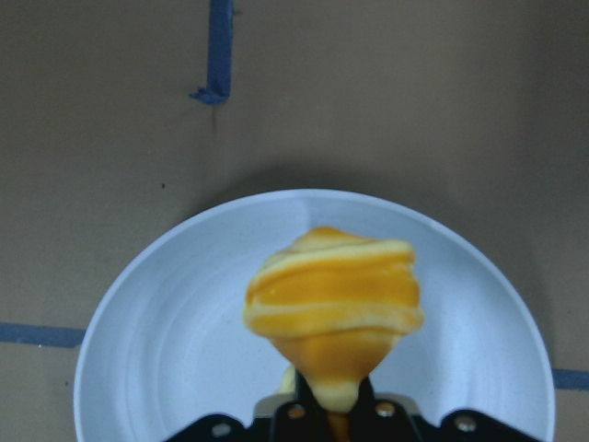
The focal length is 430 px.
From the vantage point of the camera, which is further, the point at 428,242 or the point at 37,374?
the point at 37,374

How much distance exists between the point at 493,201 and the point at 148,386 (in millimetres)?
177

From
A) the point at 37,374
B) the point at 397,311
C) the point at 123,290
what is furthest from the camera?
the point at 37,374

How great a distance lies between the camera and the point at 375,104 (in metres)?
0.181

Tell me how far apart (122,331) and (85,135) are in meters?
0.087

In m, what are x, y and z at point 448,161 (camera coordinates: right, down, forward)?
(0.065, -0.026, 0.184)

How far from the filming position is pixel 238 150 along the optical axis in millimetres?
187

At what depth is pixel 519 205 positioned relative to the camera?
0.609 feet

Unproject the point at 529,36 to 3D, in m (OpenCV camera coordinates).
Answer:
(0.095, -0.075, 0.174)

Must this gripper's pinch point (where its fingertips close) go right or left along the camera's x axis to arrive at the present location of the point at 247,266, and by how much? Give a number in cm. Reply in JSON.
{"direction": "left", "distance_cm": 3.4}

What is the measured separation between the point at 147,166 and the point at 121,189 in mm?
16

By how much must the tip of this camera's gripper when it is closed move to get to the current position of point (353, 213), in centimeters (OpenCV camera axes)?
(1.2, -6.1, 1.4)

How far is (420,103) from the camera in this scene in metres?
0.180

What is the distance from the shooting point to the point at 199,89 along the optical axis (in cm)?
18.3

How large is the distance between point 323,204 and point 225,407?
0.110m

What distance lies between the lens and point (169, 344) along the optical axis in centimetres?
19.7

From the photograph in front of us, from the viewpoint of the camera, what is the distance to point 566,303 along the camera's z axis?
0.631ft

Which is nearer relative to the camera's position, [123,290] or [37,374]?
[123,290]

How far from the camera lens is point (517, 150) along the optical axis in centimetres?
18.2

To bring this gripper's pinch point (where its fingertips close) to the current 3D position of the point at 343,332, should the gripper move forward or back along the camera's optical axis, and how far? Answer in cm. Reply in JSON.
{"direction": "back", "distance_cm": 4.1}

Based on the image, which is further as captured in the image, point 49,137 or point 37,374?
point 37,374

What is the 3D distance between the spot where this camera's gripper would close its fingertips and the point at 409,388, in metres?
0.060

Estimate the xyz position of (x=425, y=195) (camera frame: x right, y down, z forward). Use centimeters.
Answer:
(5.6, -1.1, 18.7)

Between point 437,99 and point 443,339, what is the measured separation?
105 millimetres

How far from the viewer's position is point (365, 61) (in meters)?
0.178

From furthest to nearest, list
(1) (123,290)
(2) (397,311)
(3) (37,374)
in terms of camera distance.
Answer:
(3) (37,374) > (1) (123,290) > (2) (397,311)

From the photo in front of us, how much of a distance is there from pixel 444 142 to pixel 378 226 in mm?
47
